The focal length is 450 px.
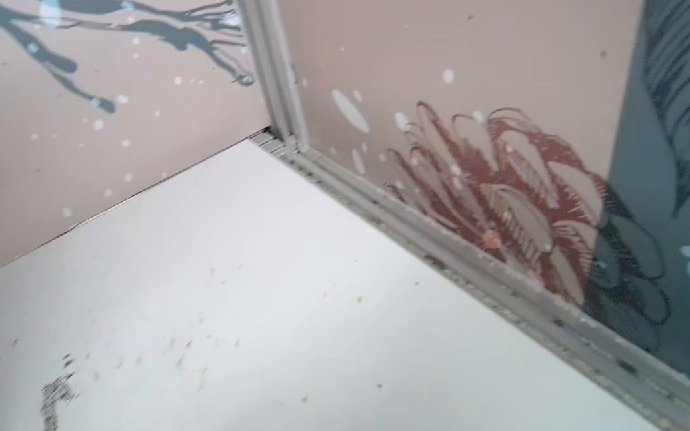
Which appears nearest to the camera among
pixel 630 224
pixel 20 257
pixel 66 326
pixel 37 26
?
pixel 630 224

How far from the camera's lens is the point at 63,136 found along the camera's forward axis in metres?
0.49

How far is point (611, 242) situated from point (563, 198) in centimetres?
4.0

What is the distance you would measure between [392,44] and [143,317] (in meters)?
0.31

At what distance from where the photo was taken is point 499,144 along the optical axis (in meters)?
0.35

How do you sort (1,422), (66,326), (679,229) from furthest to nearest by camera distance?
1. (66,326)
2. (1,422)
3. (679,229)

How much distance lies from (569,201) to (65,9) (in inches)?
19.71

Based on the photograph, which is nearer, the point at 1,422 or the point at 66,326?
the point at 1,422

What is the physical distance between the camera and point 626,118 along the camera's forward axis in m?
0.26

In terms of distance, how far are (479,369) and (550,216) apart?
12.5cm

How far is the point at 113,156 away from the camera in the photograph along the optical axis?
0.53 metres

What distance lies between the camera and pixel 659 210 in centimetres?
27.6

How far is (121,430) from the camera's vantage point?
0.30 meters

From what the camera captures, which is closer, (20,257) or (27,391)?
(27,391)

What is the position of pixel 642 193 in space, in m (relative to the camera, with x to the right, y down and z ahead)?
(0.177, -0.012, 0.279)

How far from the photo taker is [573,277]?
14.09 inches

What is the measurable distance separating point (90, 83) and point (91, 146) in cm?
6.8

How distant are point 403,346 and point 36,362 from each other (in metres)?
0.30

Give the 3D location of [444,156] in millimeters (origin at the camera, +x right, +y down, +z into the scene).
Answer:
(88, -49, 409)

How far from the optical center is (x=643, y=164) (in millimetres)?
270

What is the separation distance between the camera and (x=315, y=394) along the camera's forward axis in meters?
0.29

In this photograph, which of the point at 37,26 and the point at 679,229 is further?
the point at 37,26

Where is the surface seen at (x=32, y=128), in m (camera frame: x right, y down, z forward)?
(-0.340, -0.089, 0.470)
